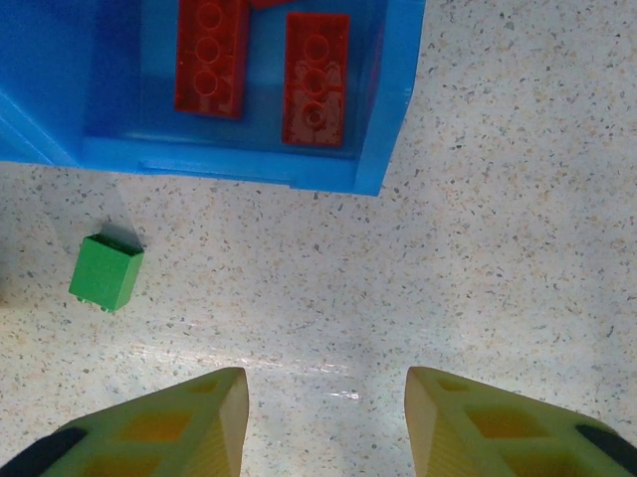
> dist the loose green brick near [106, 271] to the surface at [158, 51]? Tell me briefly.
Around 133 millimetres.
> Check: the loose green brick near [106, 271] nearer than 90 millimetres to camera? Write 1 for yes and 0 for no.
0
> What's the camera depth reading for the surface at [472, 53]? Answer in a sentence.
It's about 216 millimetres away.
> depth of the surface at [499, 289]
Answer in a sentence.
It's about 241 millimetres away.
